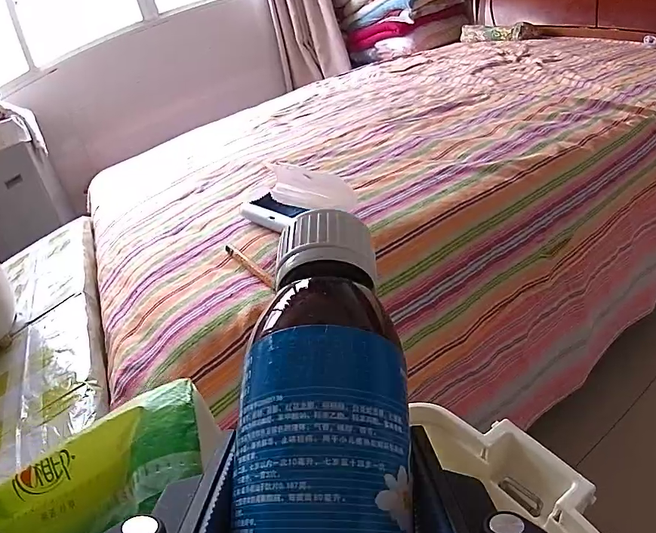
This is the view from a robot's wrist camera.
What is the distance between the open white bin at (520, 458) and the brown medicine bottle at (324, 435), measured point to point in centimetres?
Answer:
17.2
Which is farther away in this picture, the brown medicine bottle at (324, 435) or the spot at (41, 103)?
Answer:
spot at (41, 103)
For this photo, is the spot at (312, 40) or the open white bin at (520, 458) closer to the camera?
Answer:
open white bin at (520, 458)
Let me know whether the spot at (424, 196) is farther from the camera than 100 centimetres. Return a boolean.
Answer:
False
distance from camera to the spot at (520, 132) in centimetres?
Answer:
63.7
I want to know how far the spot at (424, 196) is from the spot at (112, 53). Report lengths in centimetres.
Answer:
257.7
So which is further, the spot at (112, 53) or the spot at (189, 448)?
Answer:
spot at (112, 53)
